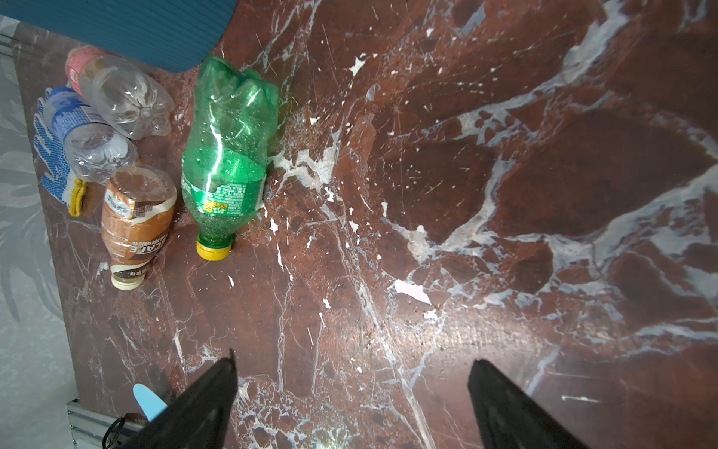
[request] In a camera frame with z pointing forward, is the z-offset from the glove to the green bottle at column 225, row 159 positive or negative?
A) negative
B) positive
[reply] A)
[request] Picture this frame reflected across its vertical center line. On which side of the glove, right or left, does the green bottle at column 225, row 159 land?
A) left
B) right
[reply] A)
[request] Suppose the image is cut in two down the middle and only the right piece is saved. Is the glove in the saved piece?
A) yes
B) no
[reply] B)
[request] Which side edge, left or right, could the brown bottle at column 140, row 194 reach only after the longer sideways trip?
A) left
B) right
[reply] B)
